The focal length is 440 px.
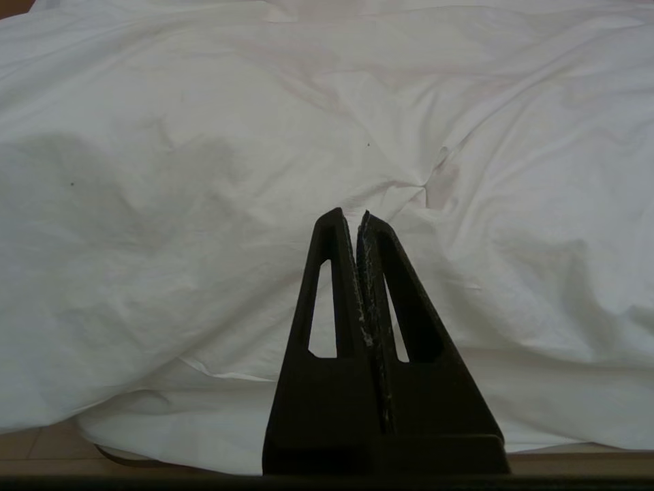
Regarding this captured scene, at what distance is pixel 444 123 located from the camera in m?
0.348

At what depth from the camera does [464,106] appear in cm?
35.4

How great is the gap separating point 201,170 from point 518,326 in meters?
0.264

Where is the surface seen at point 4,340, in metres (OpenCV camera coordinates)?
(-0.250, 0.074, 0.334)

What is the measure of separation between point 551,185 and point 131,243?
0.324m

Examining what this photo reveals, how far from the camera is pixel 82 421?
0.462m

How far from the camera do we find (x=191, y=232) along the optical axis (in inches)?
12.45

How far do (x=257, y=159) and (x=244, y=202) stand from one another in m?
0.032

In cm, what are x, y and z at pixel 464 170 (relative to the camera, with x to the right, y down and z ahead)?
(10.0, -5.5, 32.1)

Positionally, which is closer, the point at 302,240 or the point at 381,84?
the point at 302,240

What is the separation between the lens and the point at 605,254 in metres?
0.331

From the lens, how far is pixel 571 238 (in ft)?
1.080

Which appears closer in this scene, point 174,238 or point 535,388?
point 174,238

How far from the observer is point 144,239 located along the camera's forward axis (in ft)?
1.052

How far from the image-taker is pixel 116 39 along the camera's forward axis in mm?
383

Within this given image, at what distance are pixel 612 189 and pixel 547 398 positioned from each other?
214mm

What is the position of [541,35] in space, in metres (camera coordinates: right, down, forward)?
(0.285, -0.280, 0.582)

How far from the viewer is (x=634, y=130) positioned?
0.386m

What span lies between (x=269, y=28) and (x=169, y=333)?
0.305m

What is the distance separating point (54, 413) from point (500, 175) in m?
0.406

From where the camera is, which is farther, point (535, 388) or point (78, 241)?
point (535, 388)
